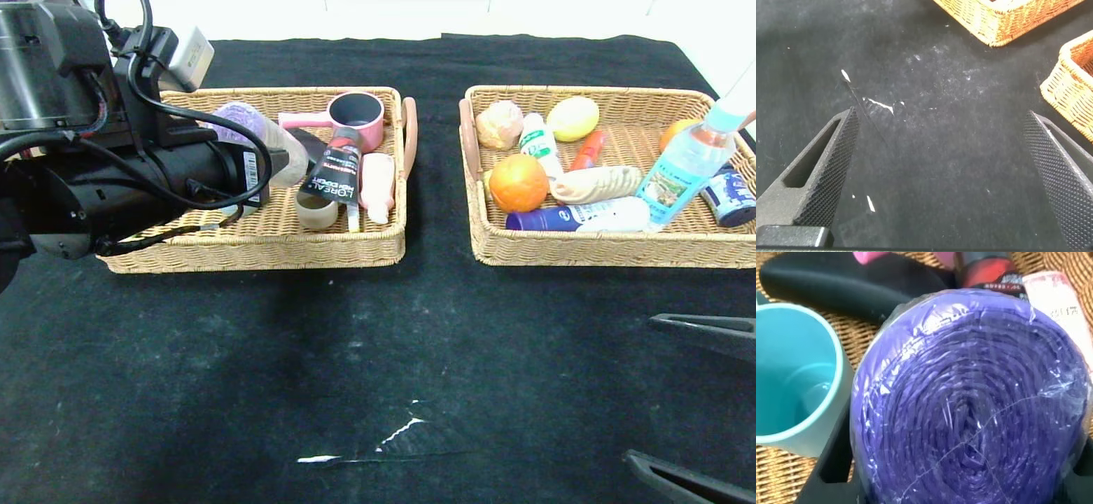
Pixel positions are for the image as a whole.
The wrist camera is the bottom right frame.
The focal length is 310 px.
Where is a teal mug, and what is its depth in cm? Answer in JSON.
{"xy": [767, 381], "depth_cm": 21.5}
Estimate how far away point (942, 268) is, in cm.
27.7
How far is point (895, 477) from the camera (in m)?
0.076
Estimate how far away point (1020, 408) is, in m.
0.075
